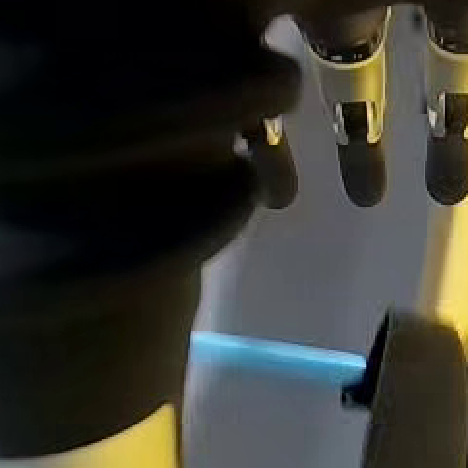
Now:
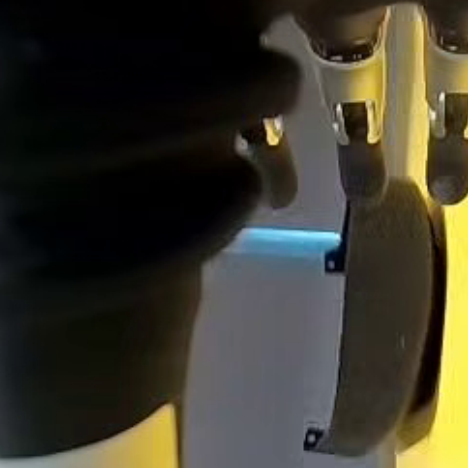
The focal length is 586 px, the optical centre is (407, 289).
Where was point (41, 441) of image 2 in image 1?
on the gripper
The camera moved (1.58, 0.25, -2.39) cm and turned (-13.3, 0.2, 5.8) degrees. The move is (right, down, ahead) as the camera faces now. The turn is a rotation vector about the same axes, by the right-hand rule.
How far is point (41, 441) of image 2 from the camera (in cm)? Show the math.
Same point in image 1: it moves with the camera, so can't triangulate
Estimated depth ~ 6.8 cm
